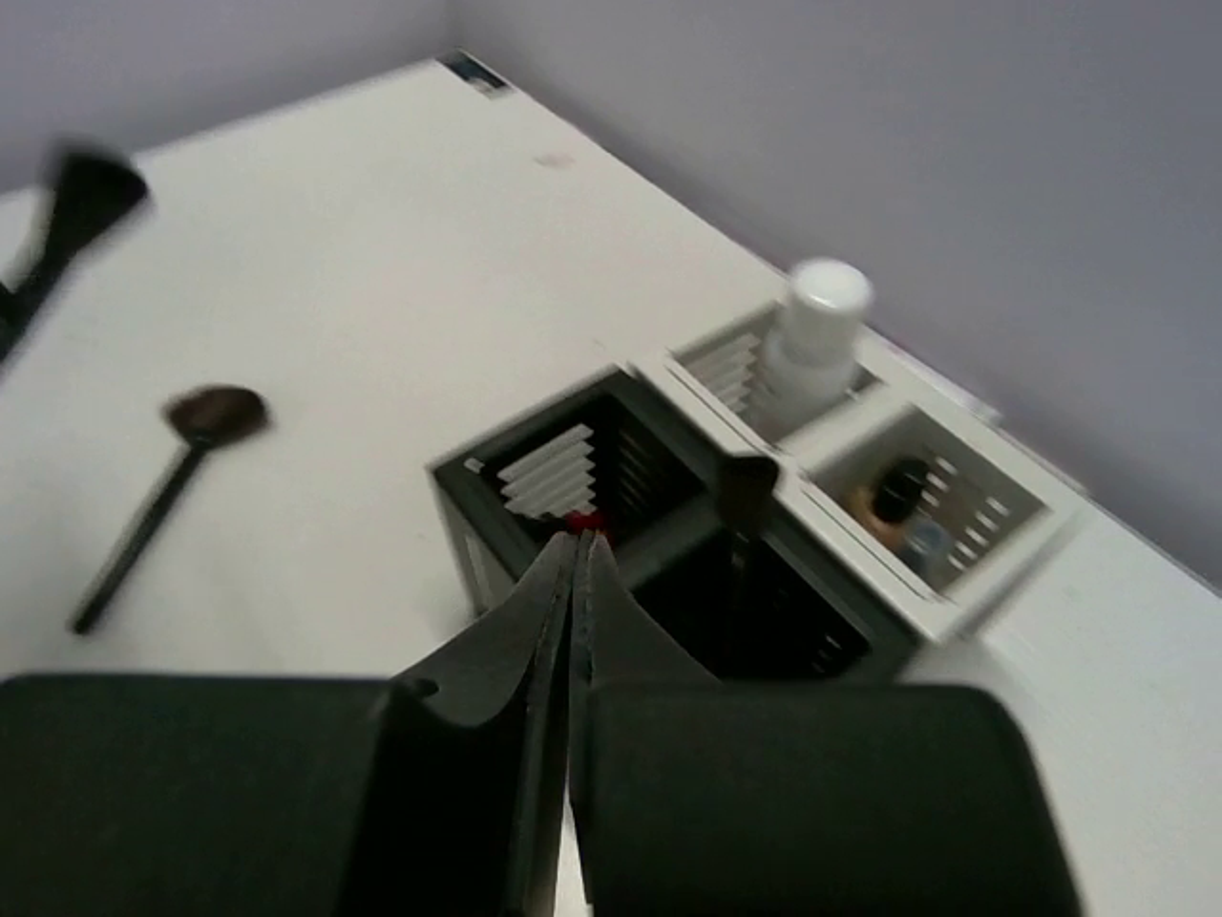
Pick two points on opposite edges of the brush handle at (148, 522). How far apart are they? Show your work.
Physical span ~ 13.5 cm
Edges: (77, 633), (198, 446)
Span in pixels = sqrt((198 - 77)**2 + (633 - 446)**2) = 223 px
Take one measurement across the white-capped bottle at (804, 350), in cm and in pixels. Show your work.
Physical span ~ 4.2 cm
Edges: (765, 341), (854, 362)
Span in pixels = sqrt((854 - 765)**2 + (362 - 341)**2) = 91 px
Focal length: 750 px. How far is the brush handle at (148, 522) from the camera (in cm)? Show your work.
Depth = focal length * physical span / span in pixels = 750 * 13.5 / 223 = 45.4 cm
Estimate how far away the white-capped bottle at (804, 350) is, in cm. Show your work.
Depth = focal length * physical span / span in pixels = 750 * 4.2 / 91 = 34.6 cm
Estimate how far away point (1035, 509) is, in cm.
32.1
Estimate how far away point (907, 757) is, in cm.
3.2
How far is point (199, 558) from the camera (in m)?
0.45
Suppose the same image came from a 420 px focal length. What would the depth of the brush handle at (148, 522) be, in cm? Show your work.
Depth = focal length * physical span / span in pixels = 420 * 13.5 / 223 = 25.4 cm
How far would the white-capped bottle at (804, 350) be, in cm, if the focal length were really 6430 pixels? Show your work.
Depth = focal length * physical span / span in pixels = 6430 * 4.2 / 91 = 296.8 cm
